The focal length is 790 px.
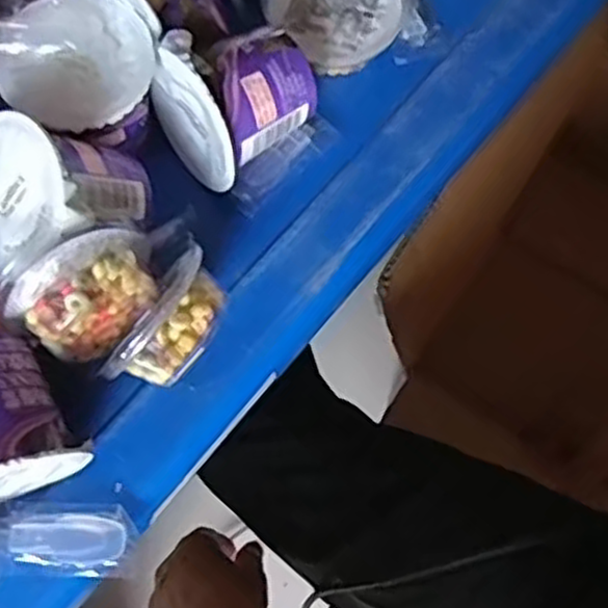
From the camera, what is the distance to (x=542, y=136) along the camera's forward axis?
875 mm

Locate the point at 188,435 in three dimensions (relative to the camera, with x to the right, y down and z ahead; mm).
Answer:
(-55, 64, 378)

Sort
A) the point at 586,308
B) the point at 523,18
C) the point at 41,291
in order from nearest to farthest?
the point at 41,291 < the point at 523,18 < the point at 586,308

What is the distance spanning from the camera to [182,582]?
46.9 cm

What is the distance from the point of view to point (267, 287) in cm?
39.2

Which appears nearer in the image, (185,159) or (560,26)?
(185,159)

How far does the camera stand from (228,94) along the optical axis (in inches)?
14.18

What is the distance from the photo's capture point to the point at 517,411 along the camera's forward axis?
974 mm

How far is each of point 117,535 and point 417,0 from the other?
1.051 feet

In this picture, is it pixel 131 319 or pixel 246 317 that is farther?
pixel 246 317

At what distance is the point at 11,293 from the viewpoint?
333 mm

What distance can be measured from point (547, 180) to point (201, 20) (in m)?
0.605

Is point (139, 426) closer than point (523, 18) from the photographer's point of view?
Yes

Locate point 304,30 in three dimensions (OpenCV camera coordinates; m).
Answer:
(0.000, -0.138, 0.411)

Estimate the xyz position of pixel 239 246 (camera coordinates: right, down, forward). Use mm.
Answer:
(-32, -28, 394)

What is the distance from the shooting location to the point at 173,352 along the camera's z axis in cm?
34.3

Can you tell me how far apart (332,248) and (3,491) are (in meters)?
0.189

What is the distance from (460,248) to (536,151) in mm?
142

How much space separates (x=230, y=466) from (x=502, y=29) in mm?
305

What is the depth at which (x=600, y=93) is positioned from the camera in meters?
0.826

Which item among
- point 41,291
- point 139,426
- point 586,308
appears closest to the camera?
point 41,291

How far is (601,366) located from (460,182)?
0.276 meters

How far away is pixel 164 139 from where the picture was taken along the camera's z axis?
40.8 cm
